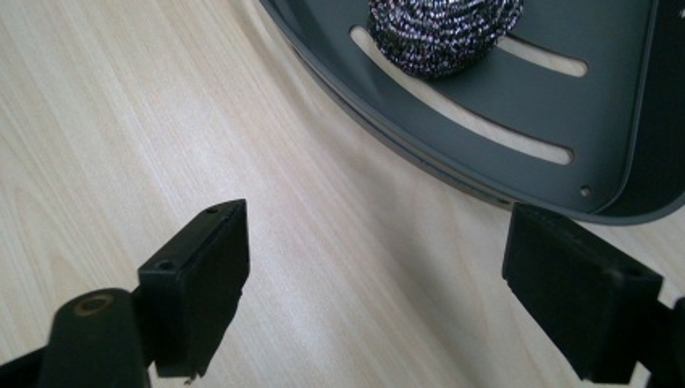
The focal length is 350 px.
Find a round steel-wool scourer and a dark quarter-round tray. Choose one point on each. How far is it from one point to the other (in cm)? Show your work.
Round steel-wool scourer: at (433, 36), depth ≈ 13.3 cm
Dark quarter-round tray: at (608, 113), depth ≈ 15.2 cm
Offset in the image plane ≈ 8.5 cm
Depth offset = 15.2 − 13.3 = 1.9 cm
Total distance = √(offset in the image plane² + depth offset²) = √(8.5² + 1.9²) = 8.7 cm
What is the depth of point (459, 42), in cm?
13.2
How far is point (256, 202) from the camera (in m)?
0.17
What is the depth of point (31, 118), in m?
0.19
